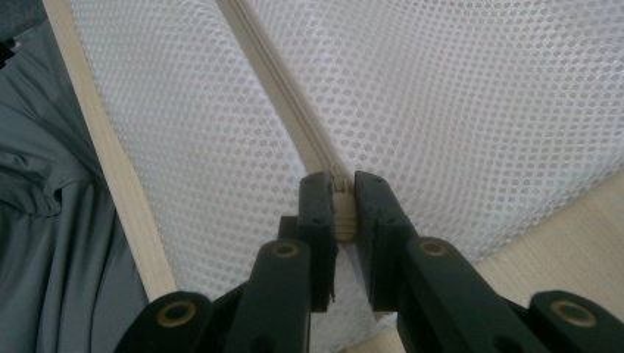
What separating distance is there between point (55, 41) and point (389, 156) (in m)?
0.33

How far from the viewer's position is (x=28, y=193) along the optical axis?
0.25 m

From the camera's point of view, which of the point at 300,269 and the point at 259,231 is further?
the point at 259,231

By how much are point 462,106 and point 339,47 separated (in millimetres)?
63

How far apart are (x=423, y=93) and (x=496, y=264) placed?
79 mm

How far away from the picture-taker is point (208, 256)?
11.4cm

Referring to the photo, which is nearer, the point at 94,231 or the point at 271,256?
the point at 271,256

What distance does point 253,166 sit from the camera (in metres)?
0.12

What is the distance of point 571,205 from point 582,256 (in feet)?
0.08

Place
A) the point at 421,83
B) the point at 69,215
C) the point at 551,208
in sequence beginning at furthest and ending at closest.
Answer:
1. the point at 69,215
2. the point at 421,83
3. the point at 551,208

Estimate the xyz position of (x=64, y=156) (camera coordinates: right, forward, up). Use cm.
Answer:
(-19.3, 24.7, 1.5)

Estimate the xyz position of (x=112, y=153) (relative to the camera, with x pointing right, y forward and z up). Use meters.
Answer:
(-0.115, 0.183, 0.013)

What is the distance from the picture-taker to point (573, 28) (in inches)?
5.98

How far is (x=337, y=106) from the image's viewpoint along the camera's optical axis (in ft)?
0.43

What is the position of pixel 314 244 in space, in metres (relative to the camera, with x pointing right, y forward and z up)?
(0.001, 0.075, -0.016)

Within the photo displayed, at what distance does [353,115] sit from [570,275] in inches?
4.42

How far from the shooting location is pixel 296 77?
14.2 cm

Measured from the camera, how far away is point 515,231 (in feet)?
0.42

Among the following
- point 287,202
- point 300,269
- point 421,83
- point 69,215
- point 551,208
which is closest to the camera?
point 300,269

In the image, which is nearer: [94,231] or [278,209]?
[278,209]

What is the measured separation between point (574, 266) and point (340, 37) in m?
0.14

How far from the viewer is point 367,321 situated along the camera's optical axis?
10.3 cm

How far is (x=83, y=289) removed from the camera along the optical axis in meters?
0.22
